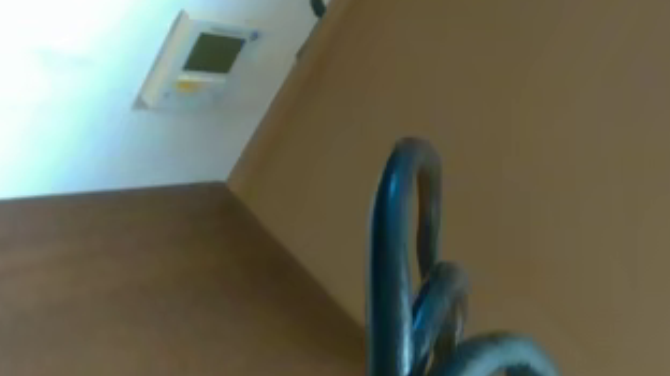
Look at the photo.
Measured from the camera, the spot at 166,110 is 0.874 metres away.
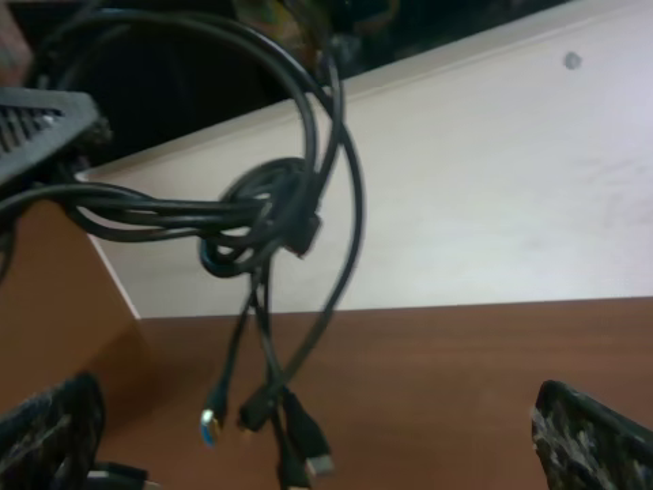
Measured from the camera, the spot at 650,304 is 0.585 metres away.
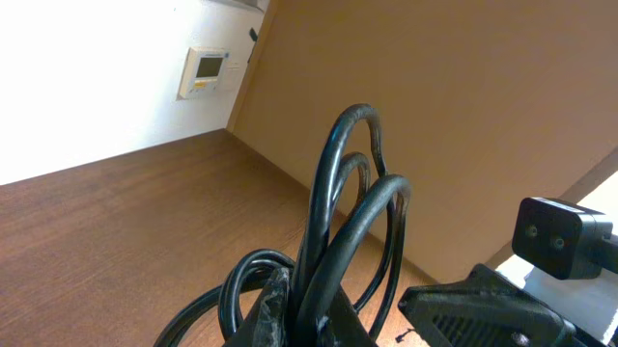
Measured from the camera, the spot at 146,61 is 0.619 metres away.
